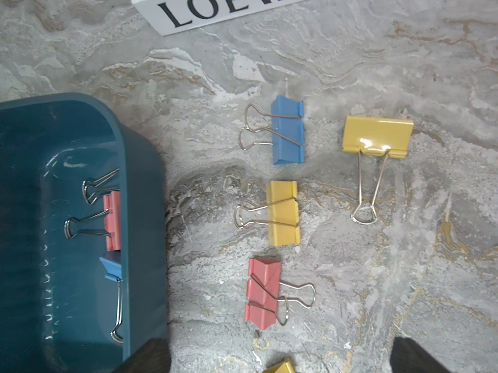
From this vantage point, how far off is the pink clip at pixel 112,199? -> Around 22.4 cm
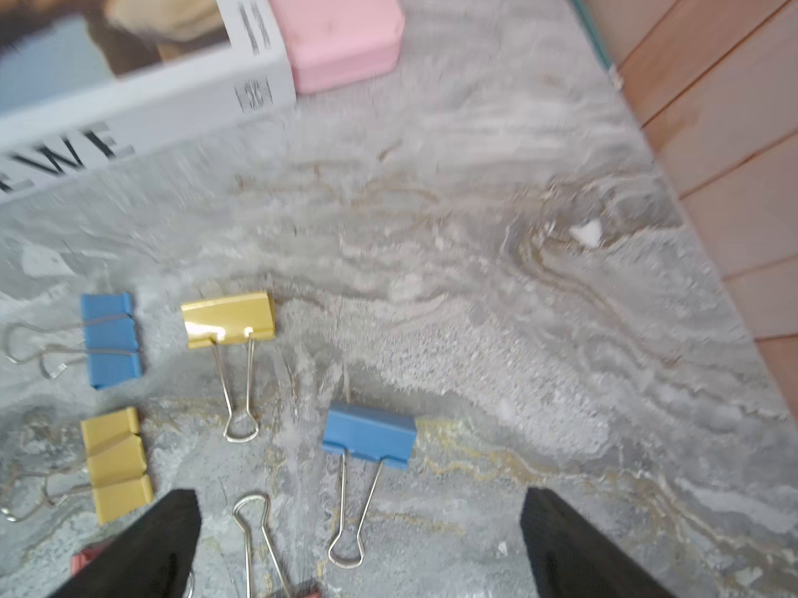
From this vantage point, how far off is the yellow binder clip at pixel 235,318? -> Around 21.6 cm
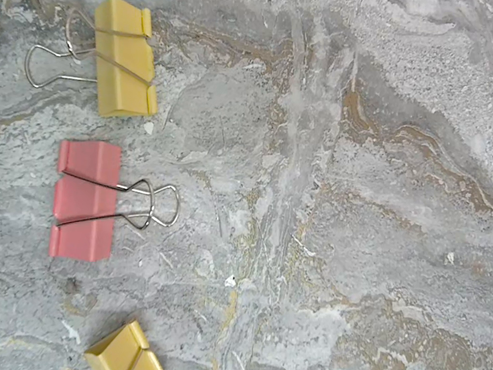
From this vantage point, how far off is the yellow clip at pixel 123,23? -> Around 21.7 cm
